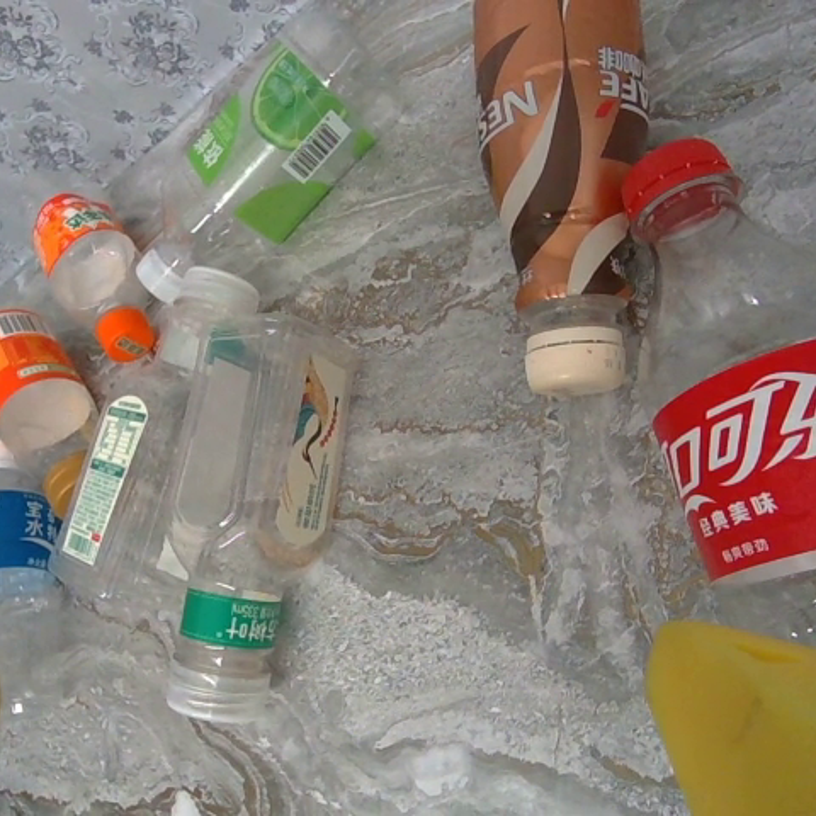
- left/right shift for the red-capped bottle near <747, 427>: 10 cm right
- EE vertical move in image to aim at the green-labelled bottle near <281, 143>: Up
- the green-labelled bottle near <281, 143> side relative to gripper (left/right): Left
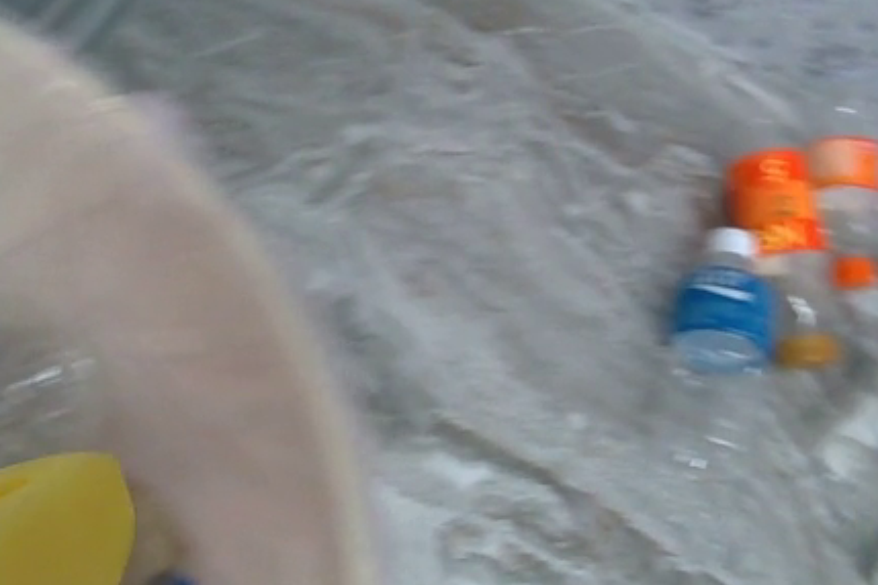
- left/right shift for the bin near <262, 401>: 5 cm left
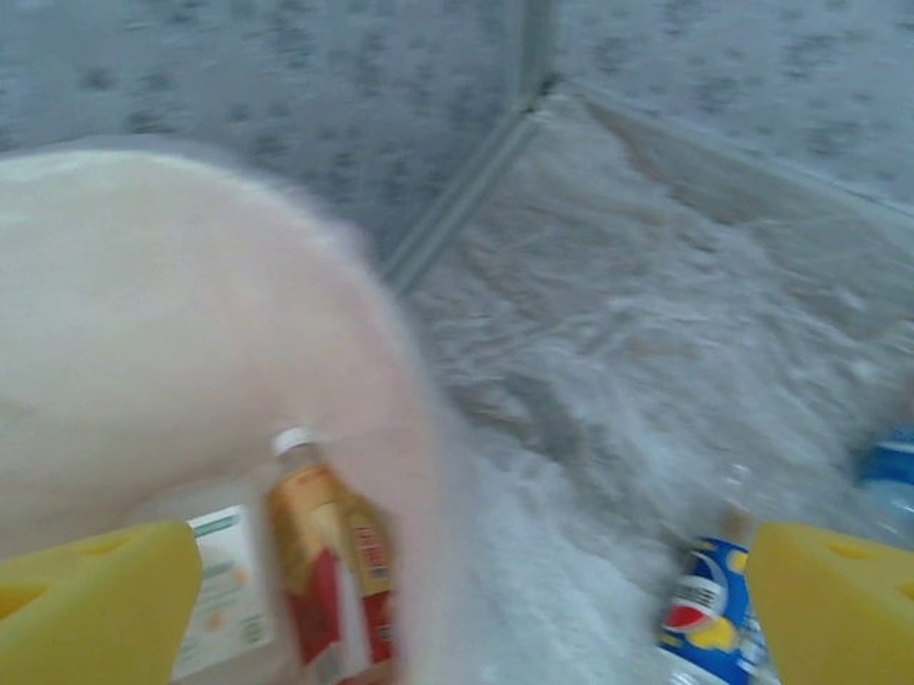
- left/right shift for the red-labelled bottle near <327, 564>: 9 cm left
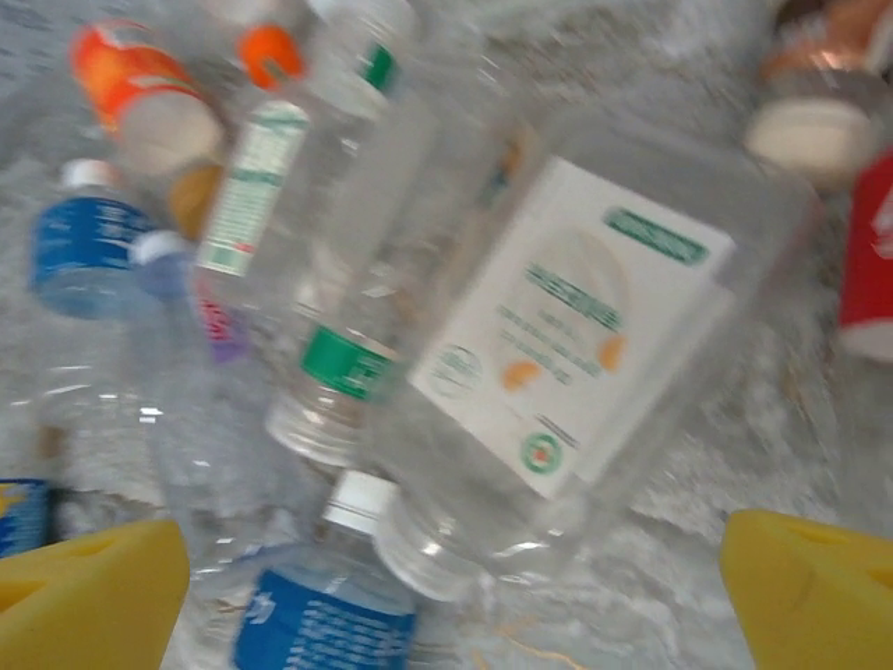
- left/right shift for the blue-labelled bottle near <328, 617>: 4 cm left
